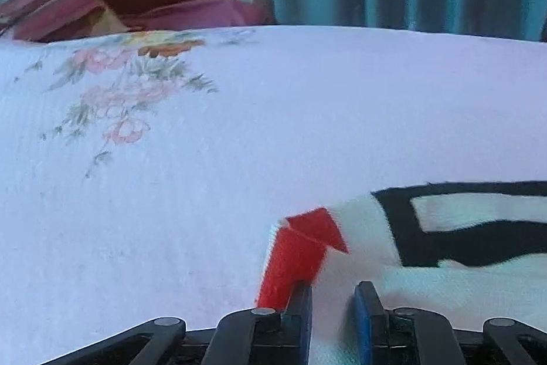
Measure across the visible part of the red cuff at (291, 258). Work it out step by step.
Real span ≈ 1.9 cm
Edges: (274, 238), (312, 282)
Span in the image = √((312 − 274)² + (282 − 238)²) = 58 px
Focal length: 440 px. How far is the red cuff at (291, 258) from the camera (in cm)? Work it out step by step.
Distance = focal length × real span / span in the image = 440 × 1.9 / 58 = 14.4 cm
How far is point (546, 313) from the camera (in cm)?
14.2
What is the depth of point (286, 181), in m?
0.219
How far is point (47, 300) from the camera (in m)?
0.163
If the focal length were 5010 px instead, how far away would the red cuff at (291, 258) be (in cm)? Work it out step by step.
Distance = focal length × real span / span in the image = 5010 × 1.9 / 58 = 164.1 cm
